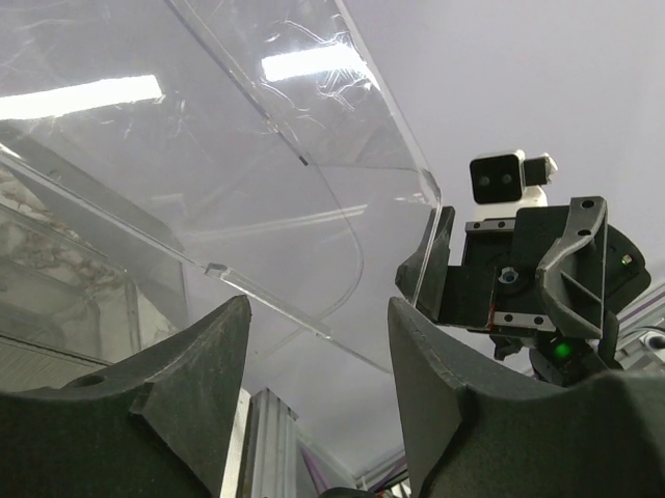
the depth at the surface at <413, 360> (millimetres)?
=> 99 mm
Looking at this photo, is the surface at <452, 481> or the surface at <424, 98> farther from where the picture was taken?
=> The surface at <424, 98>
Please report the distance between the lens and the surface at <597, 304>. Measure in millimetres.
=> 247 mm
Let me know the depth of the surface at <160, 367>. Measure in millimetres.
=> 82 mm
